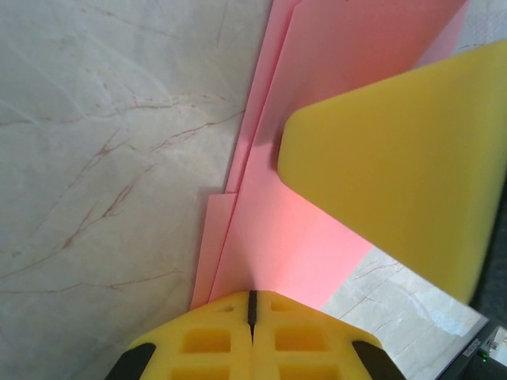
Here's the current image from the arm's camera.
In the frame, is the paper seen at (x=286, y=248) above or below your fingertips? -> In the frame, the paper seen at (x=286, y=248) is above the fingertips.
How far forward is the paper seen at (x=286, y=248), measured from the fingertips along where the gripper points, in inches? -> Still 0.5 inches.
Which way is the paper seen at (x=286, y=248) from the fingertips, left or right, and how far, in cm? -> It comes to 1.1 centimeters right.
